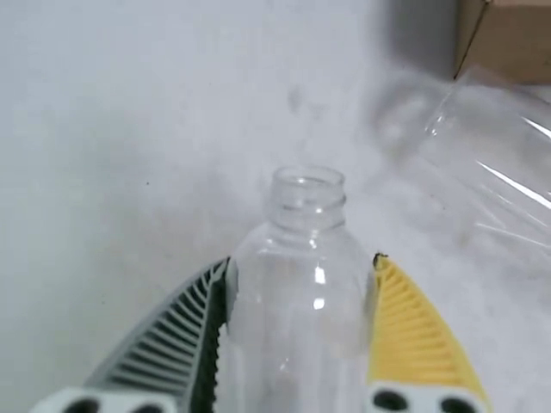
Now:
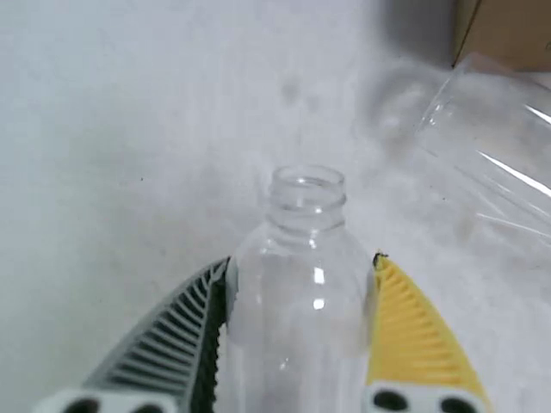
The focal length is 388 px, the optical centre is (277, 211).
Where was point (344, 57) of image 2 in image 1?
[348, 67]
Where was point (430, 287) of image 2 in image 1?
[430, 295]
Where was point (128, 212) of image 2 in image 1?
[131, 214]
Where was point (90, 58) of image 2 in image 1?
[97, 62]
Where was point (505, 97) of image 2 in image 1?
[506, 110]
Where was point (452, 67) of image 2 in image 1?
[454, 79]
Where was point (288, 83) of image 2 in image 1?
[293, 92]
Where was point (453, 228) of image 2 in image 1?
[453, 237]
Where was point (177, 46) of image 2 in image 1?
[184, 52]
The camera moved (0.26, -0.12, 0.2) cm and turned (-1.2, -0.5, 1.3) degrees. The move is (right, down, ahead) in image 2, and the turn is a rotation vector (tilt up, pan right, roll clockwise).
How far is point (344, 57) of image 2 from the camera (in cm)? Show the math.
Same point in image 1: (348, 67)
Lens distortion: small
With the camera's turn undone = (348, 67) rotated by (1.2, 0.5, -1.3) degrees = (349, 56)
Disparity in x = 349 - 344 = 5 px, too small to triangulate
Depth by eye ≈ 19.2 cm
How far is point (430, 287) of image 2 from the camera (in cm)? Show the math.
Same point in image 1: (430, 295)
Lens distortion: small
With the camera's turn undone = (430, 295) rotated by (1.2, 0.5, -1.3) degrees = (435, 283)
Disparity in x = 435 - 430 = 5 px, too small to triangulate
Depth by eye ≈ 15.9 cm
